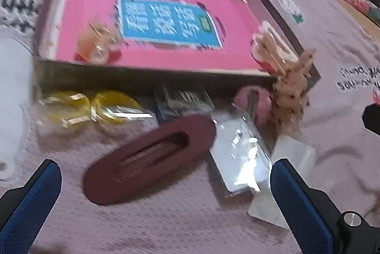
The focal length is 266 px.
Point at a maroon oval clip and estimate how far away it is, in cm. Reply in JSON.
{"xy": [150, 158], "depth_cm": 18.2}
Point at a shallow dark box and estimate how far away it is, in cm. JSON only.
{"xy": [269, 10], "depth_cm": 36.9}
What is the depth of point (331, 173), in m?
0.23
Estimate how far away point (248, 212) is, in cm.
18.3
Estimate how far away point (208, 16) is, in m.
0.35
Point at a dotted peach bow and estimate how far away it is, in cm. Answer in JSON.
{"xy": [291, 84], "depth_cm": 20.7}
